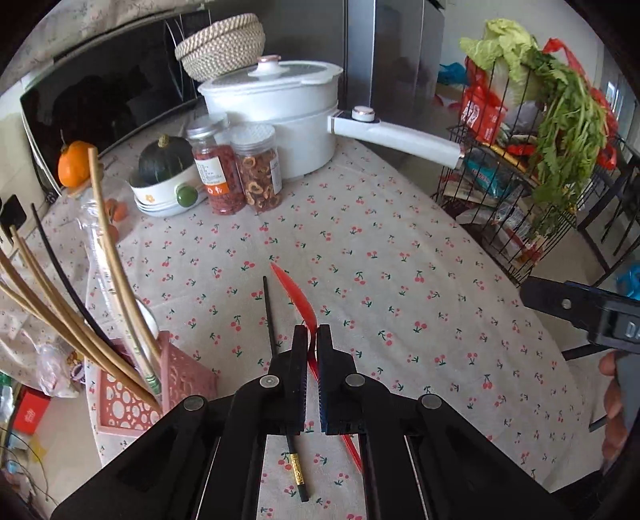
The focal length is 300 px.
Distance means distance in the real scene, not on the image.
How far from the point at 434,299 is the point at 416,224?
0.125 m

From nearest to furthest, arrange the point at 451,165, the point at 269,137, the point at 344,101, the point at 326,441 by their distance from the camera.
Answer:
the point at 326,441 < the point at 269,137 < the point at 451,165 < the point at 344,101

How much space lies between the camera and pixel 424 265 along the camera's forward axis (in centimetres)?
29.6

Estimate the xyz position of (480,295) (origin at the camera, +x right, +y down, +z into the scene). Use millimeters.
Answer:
(215, 32, 262)

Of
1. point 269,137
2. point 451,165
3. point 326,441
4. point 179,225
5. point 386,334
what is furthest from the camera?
point 179,225

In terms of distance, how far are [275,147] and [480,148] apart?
35.5 cm

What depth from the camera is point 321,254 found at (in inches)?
12.26

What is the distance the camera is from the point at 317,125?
1.063 feet

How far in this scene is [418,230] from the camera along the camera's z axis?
0.330 m

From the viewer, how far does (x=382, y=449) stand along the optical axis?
0.144 ft

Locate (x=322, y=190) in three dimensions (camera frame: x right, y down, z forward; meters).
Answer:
(0.016, -0.129, 0.383)

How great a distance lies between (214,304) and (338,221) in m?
0.200

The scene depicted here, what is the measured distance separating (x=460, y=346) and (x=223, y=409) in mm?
258

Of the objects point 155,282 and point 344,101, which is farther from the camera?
point 344,101

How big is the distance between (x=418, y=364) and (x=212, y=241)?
0.998 feet

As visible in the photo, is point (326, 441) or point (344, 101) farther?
point (344, 101)

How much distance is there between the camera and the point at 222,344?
245 millimetres

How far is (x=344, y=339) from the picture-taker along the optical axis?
0.247 m

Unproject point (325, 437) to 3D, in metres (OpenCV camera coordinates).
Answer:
(0.012, 0.154, 0.188)

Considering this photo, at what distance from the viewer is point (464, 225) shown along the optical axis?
471 mm

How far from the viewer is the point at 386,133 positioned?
0.311m

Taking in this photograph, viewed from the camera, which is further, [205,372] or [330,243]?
[330,243]

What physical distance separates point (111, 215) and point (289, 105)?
37.1 cm
